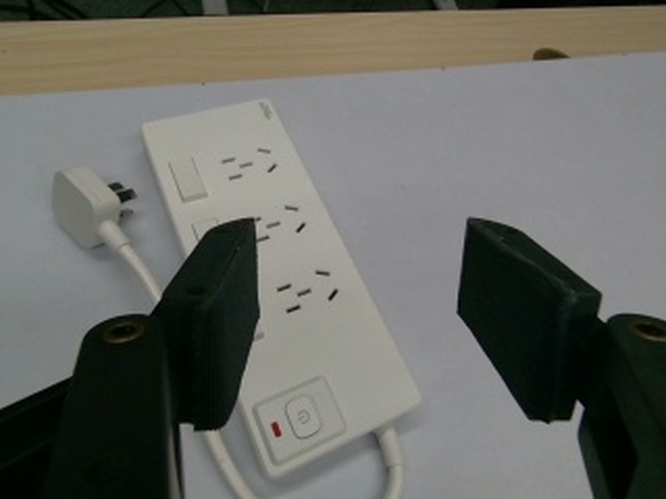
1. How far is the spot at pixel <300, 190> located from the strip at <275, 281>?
Approximately 2.4 inches.
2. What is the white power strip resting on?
A pale, flat surface
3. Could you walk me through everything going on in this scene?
A white power strip with several sockets and switches lies on a pale surface, with its white cord and plug beside it. Two dark gripper fingers reach in from the left and right, open over the scene. A strip of light wood runs across the background.
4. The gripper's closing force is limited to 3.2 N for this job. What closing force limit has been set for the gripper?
The closing force limit is 3.2 N.
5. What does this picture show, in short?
An open black gripper is held over a white power strip and its plug on a pale surface.
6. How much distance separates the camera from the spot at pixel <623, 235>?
The camera is 13.2 inches from the spot at pixel <623, 235>.
